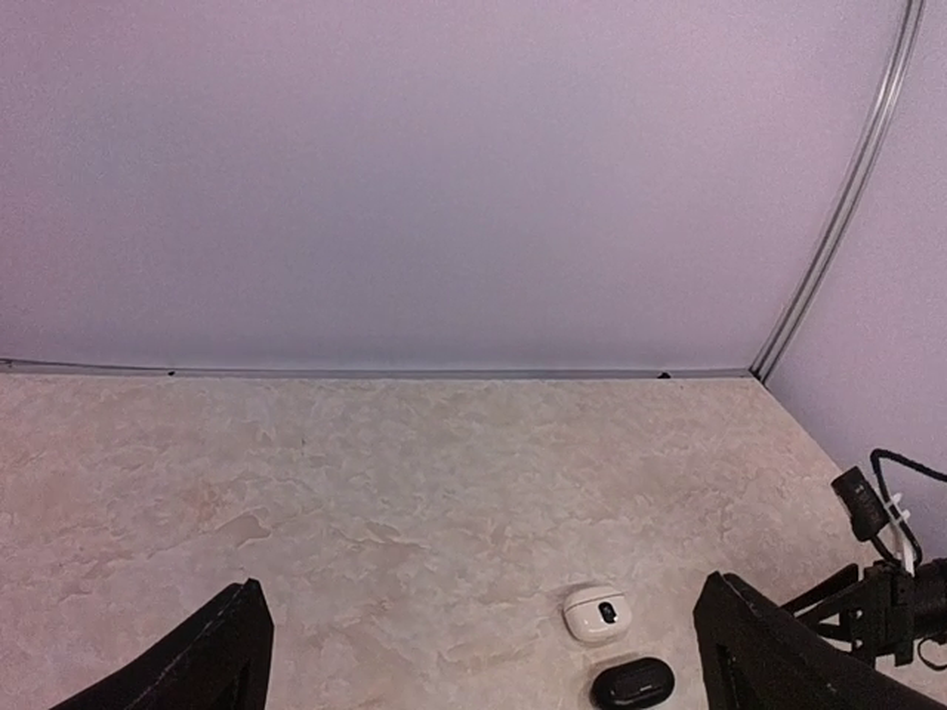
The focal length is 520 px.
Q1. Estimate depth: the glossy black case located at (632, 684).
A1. About 12.0 inches.

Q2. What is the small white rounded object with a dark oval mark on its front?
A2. It looks like a small earbud charging case.

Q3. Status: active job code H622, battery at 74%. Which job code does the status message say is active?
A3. The active job code is H622.

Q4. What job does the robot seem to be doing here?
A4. It seems to be getting ready to pick up or move the small cases on the table.

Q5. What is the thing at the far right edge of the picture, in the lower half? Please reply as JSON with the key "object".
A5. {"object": "black robotic gripper or arm with a cable"}

